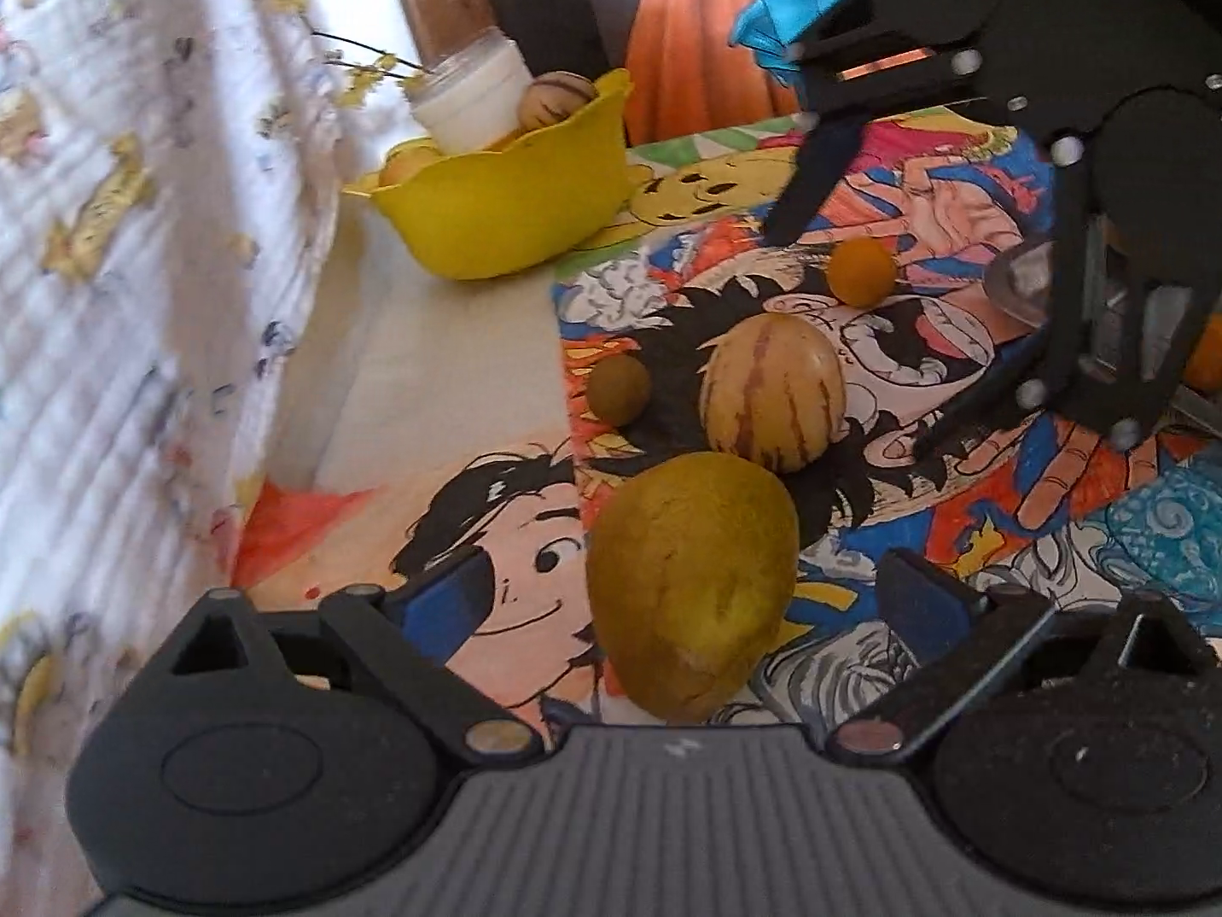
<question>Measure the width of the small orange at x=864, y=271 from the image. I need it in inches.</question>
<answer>Approximately 1.3 inches.</answer>
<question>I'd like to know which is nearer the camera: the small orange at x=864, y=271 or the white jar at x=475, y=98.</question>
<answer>Pretty sure it's the small orange.</answer>
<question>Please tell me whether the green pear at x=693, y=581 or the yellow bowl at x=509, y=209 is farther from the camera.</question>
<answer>The farther one is the yellow bowl.</answer>
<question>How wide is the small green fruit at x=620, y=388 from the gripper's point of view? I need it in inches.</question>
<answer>I'd put it at 1.1 inches.</answer>
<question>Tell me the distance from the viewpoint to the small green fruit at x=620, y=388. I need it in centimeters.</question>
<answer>The depth is 25.3 centimeters.</answer>
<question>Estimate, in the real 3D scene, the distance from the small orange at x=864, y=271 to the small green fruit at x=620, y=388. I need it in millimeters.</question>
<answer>My estimate is 122 millimeters.</answer>
